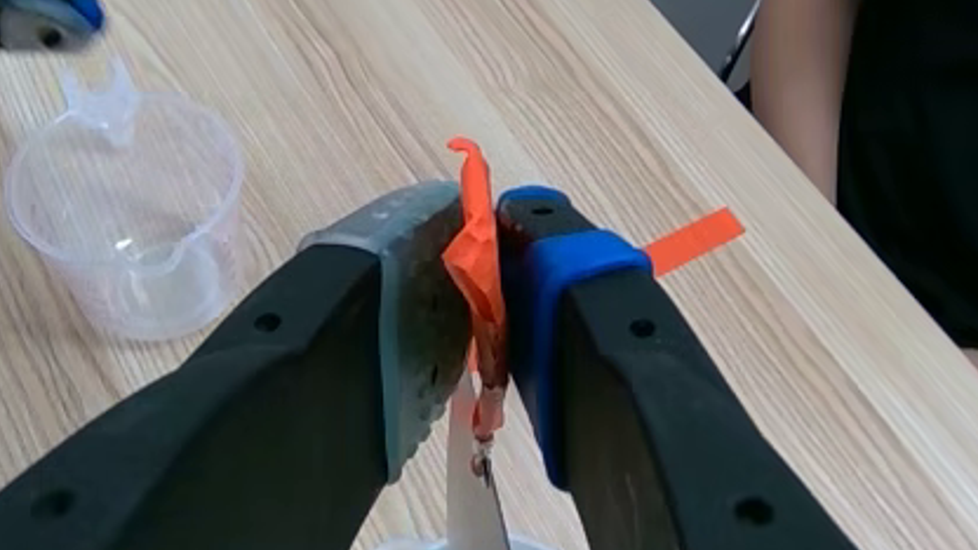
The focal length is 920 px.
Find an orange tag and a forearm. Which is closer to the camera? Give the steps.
Orange tag: pixel (668, 250), depth ≈ 52.4 cm
Forearm: pixel (800, 57), depth ≈ 74.2 cm
Compare the depths: 52.4 < 74.2
Answer: orange tag
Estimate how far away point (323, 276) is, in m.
0.097
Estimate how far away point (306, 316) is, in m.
0.089
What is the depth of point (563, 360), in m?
0.103
